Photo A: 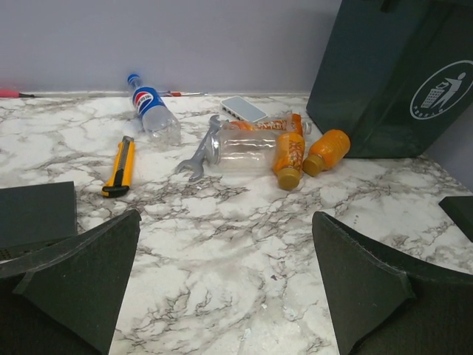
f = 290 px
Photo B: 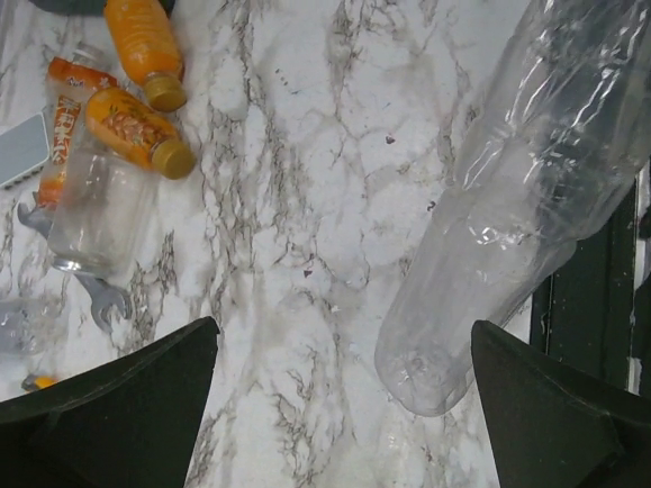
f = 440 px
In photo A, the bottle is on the left.
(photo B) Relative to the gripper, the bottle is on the right.
